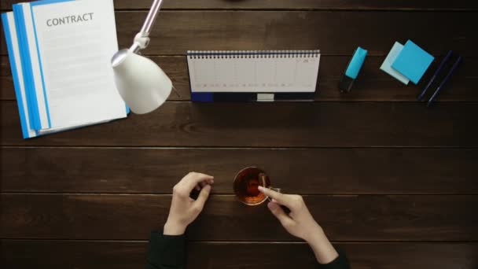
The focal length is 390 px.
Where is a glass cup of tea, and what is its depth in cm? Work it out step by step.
Position in the image: (251, 186)
Edge pixels: (233, 189), (280, 189)
Size in pixels = 280 - 233 = 47 px
Actual size ≈ 10.9 cm
Distance = focal length * actual size / size in pixels = 390 * 10.9 / 47 = 90.4 cm
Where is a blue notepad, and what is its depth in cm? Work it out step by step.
Position in the image: (412, 61)
Edge pixels: (412, 82), (413, 42)
Size in pixels = sqrt((413 - 412)^2 + (82 - 42)^2) = 40 px
Actual size ≈ 9.6 cm
Distance = focal length * actual size / size in pixels = 390 * 9.6 / 40 = 93.6 cm
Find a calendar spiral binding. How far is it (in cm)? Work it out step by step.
Position in the image: (251, 54)
Edge pixels: (187, 54), (319, 54)
Size in pixels = 319 - 187 = 132 px
Actual size ≈ 28.3 cm
Distance = focal length * actual size / size in pixels = 390 * 28.3 / 132 = 83.6 cm
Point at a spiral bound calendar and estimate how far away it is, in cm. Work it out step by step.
Position in the image: (253, 75)
Edge pixels: (190, 75), (318, 74)
Size in pixels = sqrt((318 - 190)^2 + (75 - 74)^2) = 128 px
Actual size ≈ 28.6 cm
Distance = focal length * actual size / size in pixels = 390 * 28.6 / 128 = 87.1 cm
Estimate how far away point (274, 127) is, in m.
0.968
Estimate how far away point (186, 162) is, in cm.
97.4
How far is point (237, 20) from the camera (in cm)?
96.3
